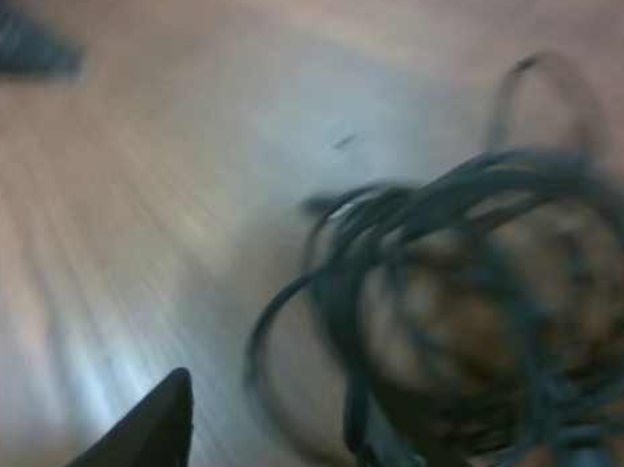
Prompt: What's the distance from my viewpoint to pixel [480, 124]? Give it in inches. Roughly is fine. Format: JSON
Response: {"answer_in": 8}

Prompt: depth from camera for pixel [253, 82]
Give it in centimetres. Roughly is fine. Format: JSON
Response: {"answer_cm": 28}

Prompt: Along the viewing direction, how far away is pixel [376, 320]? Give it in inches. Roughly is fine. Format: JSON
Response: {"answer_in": 7}

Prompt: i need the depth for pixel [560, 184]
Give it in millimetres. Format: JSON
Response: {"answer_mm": 188}

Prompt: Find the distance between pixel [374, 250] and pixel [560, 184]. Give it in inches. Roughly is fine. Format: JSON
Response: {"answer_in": 3}

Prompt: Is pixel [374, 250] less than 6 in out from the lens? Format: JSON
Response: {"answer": false}

